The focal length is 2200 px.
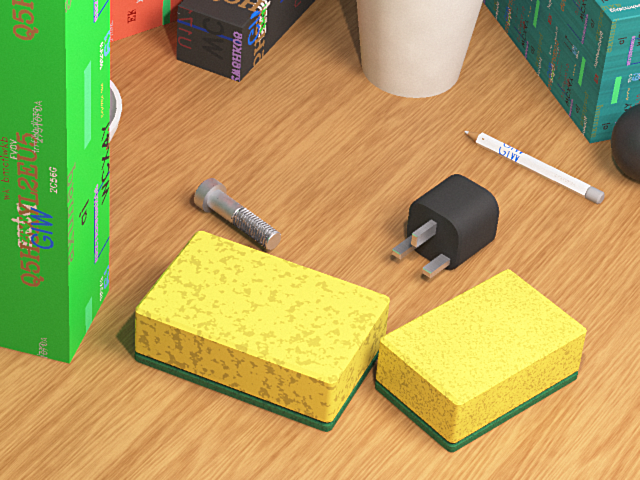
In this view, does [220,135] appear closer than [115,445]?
No

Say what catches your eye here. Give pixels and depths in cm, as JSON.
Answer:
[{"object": "plug", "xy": [450, 224], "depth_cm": 121.1}, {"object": "pencil", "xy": [537, 167], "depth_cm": 130.0}]

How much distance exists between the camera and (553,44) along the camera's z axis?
1.351 m

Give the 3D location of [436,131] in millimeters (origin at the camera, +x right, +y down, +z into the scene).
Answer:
(71, -66, 1331)

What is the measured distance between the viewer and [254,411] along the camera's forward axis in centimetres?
114.0

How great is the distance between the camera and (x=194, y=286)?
3.786ft

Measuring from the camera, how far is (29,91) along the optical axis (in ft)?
3.434

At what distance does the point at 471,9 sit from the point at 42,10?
375 millimetres

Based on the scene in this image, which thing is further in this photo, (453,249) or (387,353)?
(453,249)

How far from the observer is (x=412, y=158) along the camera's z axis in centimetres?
130.9

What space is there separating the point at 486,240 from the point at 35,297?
0.865 ft

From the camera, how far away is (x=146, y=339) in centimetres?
114.7

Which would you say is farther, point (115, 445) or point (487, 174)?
point (487, 174)

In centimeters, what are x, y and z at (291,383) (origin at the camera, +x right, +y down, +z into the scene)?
(-1.5, 7.3, 112.0)

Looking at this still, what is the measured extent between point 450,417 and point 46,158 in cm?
24.1

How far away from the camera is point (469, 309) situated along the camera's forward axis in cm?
115.5

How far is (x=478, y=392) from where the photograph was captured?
1110 millimetres

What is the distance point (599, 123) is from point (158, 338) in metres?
0.332
